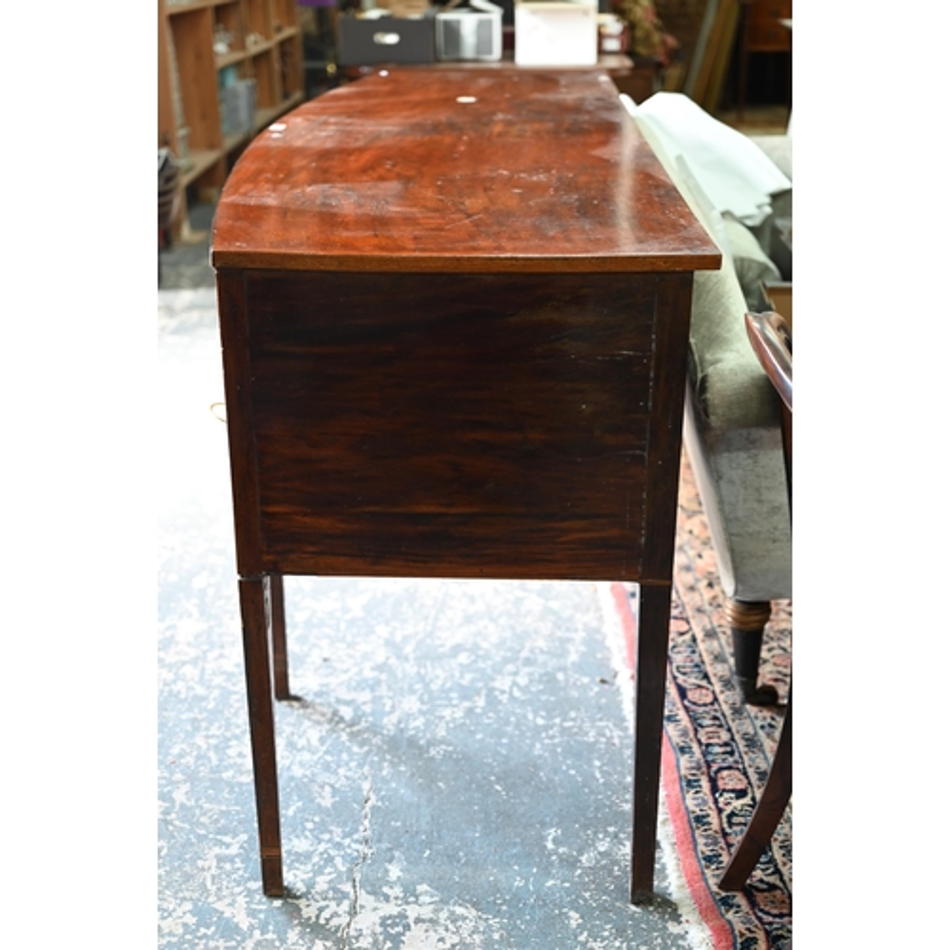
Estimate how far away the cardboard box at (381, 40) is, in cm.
384.6
